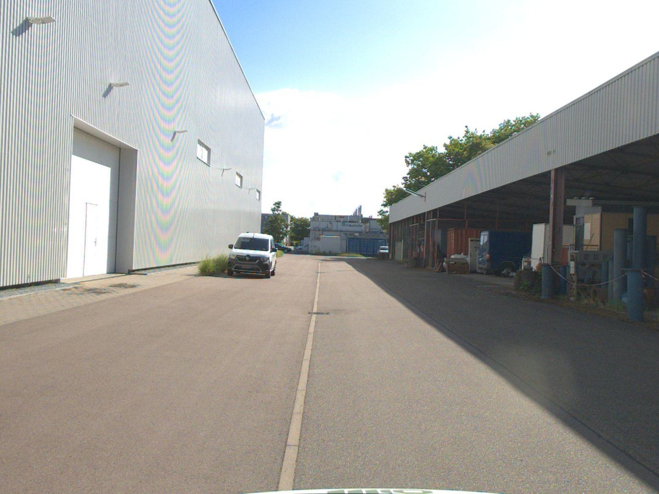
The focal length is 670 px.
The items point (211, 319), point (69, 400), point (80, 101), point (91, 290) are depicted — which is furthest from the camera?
point (80, 101)

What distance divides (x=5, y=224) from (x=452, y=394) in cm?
1163

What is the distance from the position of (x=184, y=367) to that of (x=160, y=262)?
853 inches

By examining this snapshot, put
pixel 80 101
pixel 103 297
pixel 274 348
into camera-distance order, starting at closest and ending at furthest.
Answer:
pixel 274 348 < pixel 103 297 < pixel 80 101

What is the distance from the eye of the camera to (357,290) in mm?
22609

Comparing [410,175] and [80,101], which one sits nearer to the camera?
[80,101]

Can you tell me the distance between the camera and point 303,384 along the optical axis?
7377 mm

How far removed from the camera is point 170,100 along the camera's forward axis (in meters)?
29.4

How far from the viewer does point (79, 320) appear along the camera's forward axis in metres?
11.5

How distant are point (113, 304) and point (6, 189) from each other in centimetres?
339

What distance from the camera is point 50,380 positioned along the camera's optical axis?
22.5 feet

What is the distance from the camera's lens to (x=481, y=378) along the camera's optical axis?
7.65 m

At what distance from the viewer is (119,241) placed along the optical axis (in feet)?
81.2

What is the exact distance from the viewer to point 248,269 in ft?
89.9

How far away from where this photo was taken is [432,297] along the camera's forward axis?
1978 centimetres

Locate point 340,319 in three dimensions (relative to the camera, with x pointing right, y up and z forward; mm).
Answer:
(221, -1474, 14178)

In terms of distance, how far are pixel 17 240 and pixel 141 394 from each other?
1046 centimetres

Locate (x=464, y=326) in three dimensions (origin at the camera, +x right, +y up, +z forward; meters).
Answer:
(2.59, -1.44, 12.67)

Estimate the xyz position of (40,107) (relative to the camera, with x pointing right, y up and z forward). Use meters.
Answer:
(-7.00, 3.22, 16.29)

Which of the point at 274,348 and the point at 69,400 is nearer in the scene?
the point at 69,400

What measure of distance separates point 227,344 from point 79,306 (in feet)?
17.0

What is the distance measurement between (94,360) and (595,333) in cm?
836

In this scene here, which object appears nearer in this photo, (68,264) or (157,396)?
(157,396)
